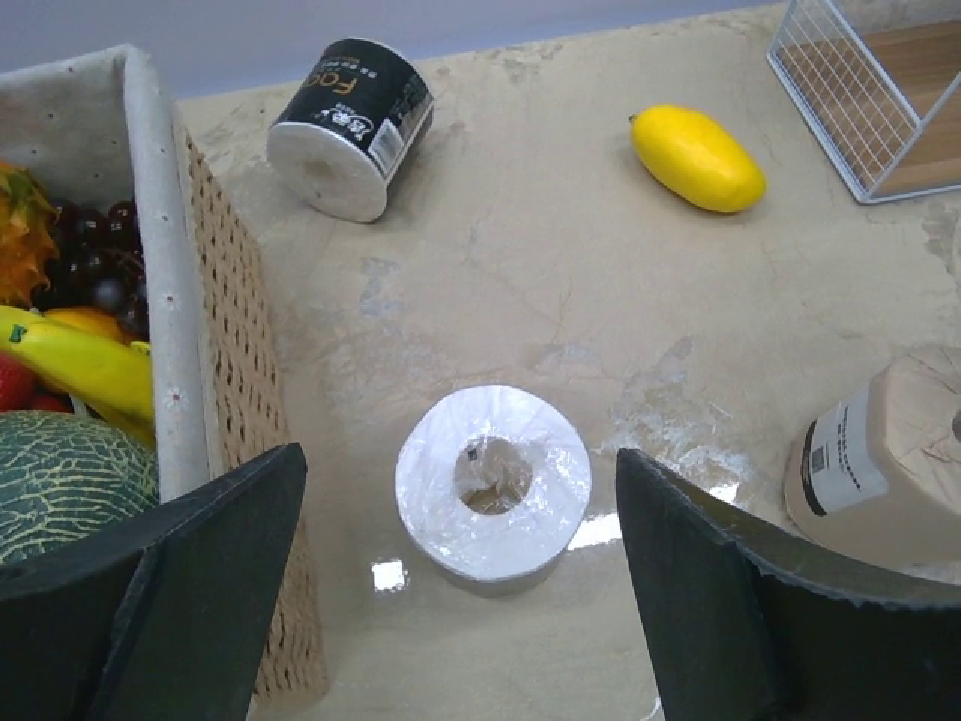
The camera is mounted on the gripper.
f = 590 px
Q: What gripper opening do I need for the yellow fruit at [679, 143]? A rough figure will do.
A: 6 centimetres
Q: I need the actual distance from the yellow fruit at [679, 143] to the fruit box at [92, 120], not the on-screen one. A rough figure will do.
A: 41 centimetres
Q: quick check: the fruit box at [92, 120] or the yellow fruit at [679, 143] closer to cam?
A: the fruit box
Q: What is the real-world size of the yellow fruit at [679, 143] at its longest? A rough figure will do.
A: 11 centimetres
